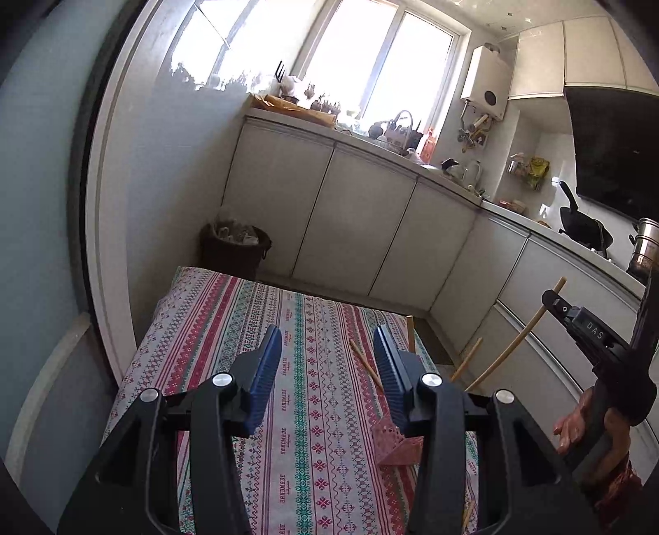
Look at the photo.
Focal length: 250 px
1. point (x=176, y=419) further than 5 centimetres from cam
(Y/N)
Y.
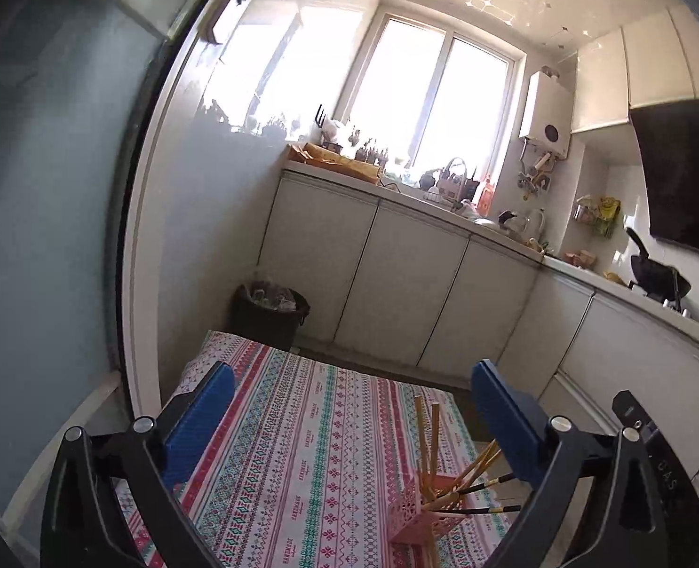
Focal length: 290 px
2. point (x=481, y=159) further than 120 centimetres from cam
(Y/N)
Y.
